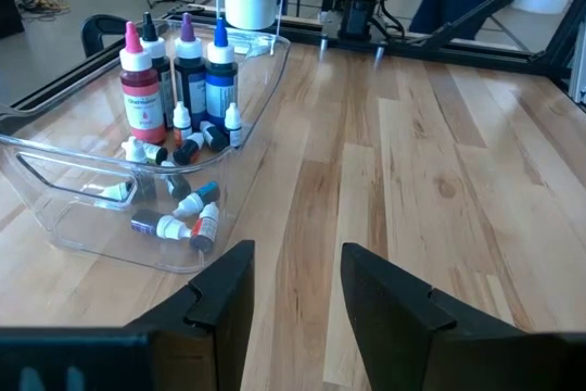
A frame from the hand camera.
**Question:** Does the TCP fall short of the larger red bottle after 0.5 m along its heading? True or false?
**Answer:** False.

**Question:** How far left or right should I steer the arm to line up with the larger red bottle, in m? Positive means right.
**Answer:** -0.138

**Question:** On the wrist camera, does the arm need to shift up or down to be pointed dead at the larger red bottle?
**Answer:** up

